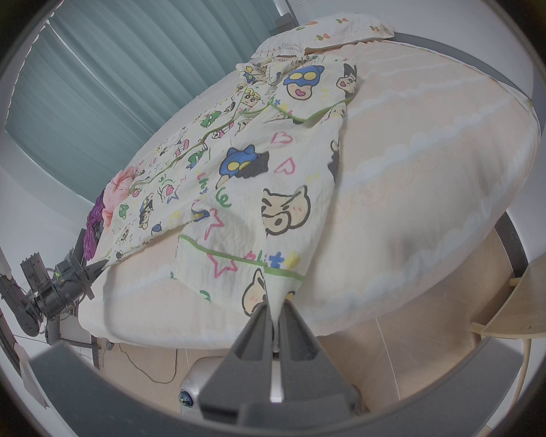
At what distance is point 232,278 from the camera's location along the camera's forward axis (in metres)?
0.099

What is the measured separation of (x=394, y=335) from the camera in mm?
295

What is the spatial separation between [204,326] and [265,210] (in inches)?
4.43

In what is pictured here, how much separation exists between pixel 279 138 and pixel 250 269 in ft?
0.400

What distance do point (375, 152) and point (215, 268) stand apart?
0.495 feet

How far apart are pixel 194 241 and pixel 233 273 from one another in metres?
0.041

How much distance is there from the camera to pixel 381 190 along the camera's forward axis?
9.1 centimetres

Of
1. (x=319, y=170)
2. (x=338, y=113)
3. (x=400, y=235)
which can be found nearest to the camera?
(x=400, y=235)

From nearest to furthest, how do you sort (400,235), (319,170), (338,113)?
(400,235)
(319,170)
(338,113)

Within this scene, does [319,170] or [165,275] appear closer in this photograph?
[319,170]

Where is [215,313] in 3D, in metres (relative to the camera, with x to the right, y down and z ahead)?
(-0.047, 0.076, 0.107)

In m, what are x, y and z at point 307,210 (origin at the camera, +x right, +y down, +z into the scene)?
(0.021, -0.005, 0.094)

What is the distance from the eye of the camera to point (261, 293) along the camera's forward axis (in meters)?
0.094

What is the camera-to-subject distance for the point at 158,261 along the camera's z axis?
0.513 feet

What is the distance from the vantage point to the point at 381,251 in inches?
3.20

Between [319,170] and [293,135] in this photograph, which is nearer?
[319,170]

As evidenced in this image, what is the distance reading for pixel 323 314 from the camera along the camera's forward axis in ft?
0.277

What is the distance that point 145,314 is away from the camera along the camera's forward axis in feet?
0.455

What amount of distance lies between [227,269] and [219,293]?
0.021 meters

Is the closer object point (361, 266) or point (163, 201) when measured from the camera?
point (361, 266)

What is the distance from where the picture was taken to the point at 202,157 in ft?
0.715

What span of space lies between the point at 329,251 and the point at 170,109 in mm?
1838

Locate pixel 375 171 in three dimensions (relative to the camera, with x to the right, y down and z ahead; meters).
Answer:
(0.075, -0.035, 0.098)
